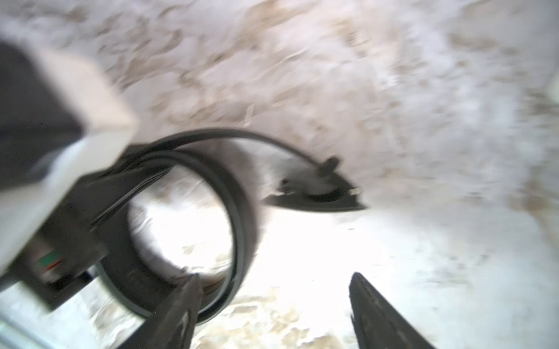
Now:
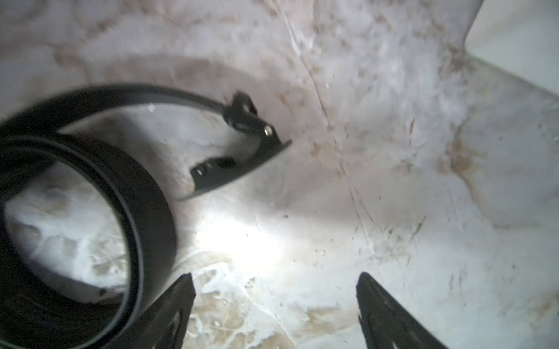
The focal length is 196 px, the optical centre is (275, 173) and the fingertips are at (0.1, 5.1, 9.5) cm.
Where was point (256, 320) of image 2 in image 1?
[312, 319]
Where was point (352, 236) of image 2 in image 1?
[412, 257]
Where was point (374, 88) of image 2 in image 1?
[449, 123]
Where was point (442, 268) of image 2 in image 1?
[506, 302]
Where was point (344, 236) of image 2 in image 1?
[404, 256]
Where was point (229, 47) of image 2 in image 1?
[318, 80]
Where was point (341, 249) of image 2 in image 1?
[400, 267]
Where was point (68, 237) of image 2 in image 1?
[165, 220]
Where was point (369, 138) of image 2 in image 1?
[440, 168]
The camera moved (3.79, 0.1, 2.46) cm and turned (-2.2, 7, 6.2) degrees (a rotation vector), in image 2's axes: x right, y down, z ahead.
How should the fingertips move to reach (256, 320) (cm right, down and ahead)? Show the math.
Same point in image 1: (312, 319)
Lens distortion: small
With the camera's turn undone = (312, 319) rotated by (2.2, -7, -6.2) degrees = (301, 302)
Shift in x = 301 − 256 = 45 px
Pixels from centre = 301 − 275 = 26 px
Depth = (focal length × move right − pixels from centre × move ahead) / shift = (196 × 3.79 − 26 × 2.46) / 45 = (742.84 − 63.96) / 45 = 678.88 / 45 = 15.1 cm
Right of the camera ≈ -1.4 cm
Down from the camera ≈ 10.6 cm
Offset = (right, down, depth) − fingertips = (-1.4, 10.6, 15.1) − (0.1, 5.1, 9.5) = (-1.5, 5.5, 5.6) cm
Between the fingers? no
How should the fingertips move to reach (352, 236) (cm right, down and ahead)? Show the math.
Same point in image 1: (412, 257)
Lens distortion: small
With the camera's turn undone = (412, 257) rotated by (2.2, -7, -6.2) degrees = (384, 230)
Shift in x = 384 − 352 = 32 px
Pixels from centre = 384 − 275 = 109 px
Depth = (focal length × move right − pixels from centre × move ahead) / shift = (196 × 3.79 − 109 × 2.46) / 32 = (742.84 − 268.14) / 32 = 474.7 / 32 = 14.8 cm
Right of the camera ≈ 5.8 cm
Down from the camera ≈ 4.4 cm
Offset = (right, down, depth) − fingertips = (5.8, 4.4, 14.8) − (0.1, 5.1, 9.5) = (5.7, -0.7, 5.3) cm
Between the fingers? no
